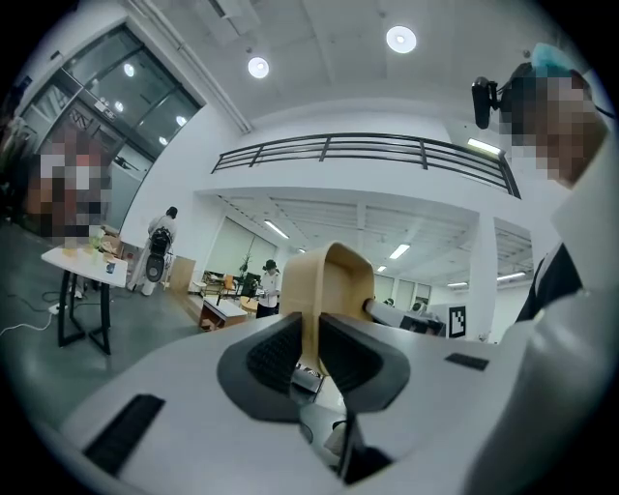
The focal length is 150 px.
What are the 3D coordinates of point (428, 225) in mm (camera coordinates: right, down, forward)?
(2049, -335, 2085)

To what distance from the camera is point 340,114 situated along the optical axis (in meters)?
2.608

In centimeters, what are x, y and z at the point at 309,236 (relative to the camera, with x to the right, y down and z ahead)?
(-0.6, -29.4, 479.4)

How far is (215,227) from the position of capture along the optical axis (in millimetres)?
3907

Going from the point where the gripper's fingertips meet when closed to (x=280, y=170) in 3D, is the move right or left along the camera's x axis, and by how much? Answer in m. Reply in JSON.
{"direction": "left", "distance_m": 0.474}

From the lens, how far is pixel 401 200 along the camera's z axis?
150.0 cm

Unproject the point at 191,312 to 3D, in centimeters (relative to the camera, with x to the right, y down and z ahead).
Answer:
(-218.5, 126.3, 215.5)

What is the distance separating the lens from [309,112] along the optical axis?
112.37 inches

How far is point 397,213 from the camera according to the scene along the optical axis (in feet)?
7.001

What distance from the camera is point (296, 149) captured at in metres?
2.447

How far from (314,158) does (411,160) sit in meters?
1.483

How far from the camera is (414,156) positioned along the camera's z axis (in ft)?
5.557

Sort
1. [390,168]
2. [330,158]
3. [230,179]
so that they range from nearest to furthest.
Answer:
1. [390,168]
2. [330,158]
3. [230,179]

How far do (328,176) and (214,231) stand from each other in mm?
3746

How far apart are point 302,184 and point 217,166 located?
3.105 m

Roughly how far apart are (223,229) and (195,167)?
6.621ft

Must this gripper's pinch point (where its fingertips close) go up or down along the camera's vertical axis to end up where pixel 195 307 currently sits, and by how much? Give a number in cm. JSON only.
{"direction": "down", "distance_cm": 128.2}

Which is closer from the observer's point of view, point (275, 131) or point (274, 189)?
point (274, 189)

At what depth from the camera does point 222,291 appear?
4260 millimetres

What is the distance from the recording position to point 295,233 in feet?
16.025

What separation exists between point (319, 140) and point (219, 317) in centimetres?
343.8

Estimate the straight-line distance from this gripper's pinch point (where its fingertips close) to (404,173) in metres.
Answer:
2.017

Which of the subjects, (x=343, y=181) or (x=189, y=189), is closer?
(x=343, y=181)

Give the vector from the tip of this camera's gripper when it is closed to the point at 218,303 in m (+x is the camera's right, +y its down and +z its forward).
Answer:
(-1.311, 0.777, 1.708)

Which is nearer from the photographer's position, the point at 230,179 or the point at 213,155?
the point at 230,179

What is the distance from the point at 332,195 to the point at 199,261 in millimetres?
3999

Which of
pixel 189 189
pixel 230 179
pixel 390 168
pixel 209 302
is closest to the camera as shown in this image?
pixel 390 168
